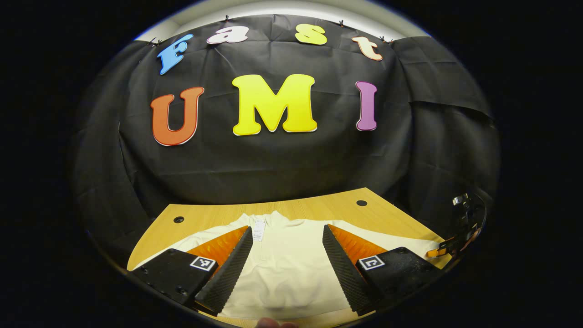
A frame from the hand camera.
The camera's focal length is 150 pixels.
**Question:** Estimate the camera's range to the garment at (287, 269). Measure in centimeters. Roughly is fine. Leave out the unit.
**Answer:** 28

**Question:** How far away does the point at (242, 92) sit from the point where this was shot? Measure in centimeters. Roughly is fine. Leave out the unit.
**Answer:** 48

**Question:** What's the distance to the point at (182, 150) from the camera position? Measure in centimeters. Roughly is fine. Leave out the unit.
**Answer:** 50

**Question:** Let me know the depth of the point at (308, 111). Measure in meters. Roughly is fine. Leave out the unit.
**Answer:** 0.56

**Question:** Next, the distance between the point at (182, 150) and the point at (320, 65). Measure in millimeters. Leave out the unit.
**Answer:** 755

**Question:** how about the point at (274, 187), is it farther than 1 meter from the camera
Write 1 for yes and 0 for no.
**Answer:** 0

